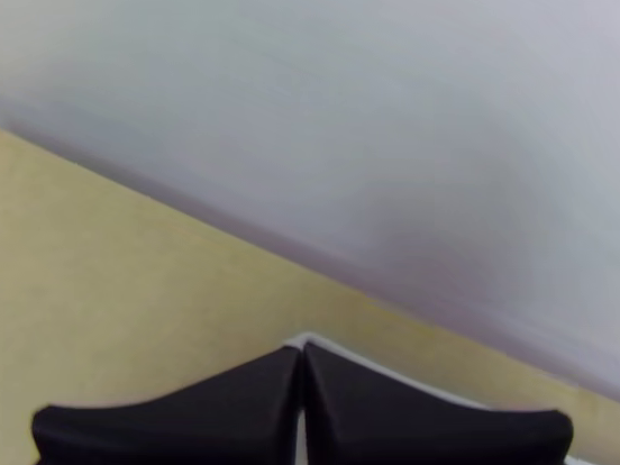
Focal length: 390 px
Give the depth of pixel (419,180) relative to the camera. Reply in plain English. -> Pixel (419,180) sits about 260 mm away.
Give the depth of pixel (122,171) relative to the camera. Reply in plain English. -> Pixel (122,171) sits about 299 mm away.
Give the depth of pixel (190,302) relative to the camera. Reply in plain English. -> Pixel (190,302) sits about 194 mm away.
